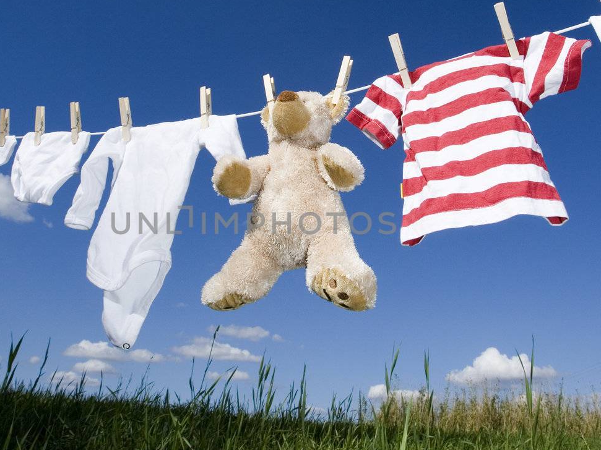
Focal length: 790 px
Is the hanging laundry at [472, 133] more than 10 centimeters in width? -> Yes.
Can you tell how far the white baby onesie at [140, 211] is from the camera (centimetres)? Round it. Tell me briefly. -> Looks like 137 centimeters.
